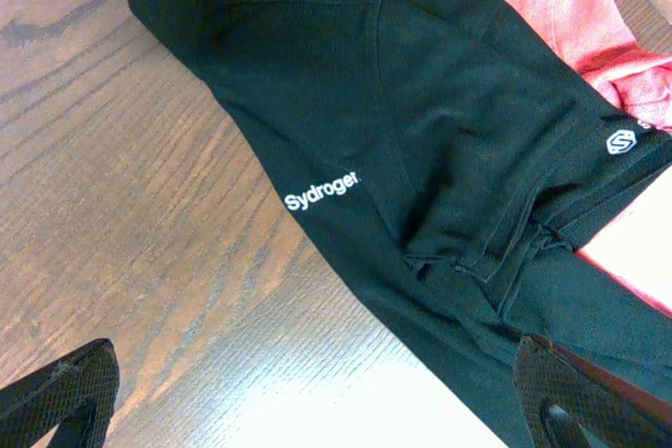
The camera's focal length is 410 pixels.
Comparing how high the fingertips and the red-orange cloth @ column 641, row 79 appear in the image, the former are lower.
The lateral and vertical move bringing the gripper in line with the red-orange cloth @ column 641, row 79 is 23.5 centimeters right and 4.6 centimeters up.
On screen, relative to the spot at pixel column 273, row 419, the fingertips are higher.
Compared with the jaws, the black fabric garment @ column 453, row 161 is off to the right.
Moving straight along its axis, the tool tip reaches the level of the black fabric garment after 21.2 centimeters.
